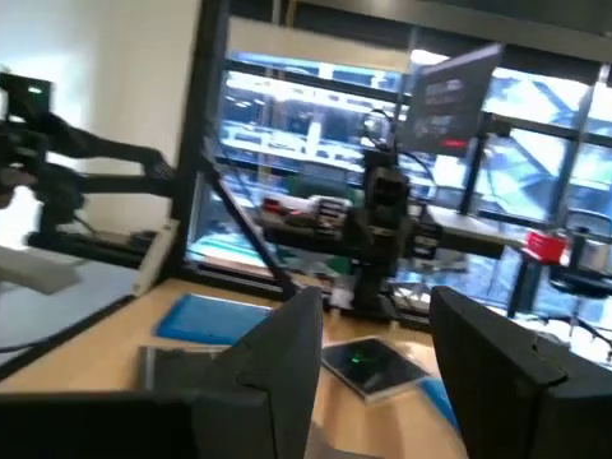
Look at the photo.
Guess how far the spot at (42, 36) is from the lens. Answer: Roughly 2.53 m.
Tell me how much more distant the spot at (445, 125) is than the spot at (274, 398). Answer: Roughly 1.16 m.
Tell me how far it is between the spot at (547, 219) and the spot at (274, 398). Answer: Roughly 3.97 m.
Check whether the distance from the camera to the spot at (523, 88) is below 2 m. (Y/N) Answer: N.
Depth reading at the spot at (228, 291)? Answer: Roughly 0.76 m.
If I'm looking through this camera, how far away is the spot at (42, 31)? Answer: Roughly 2.53 m.
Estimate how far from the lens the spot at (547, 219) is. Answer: Roughly 3.42 m.
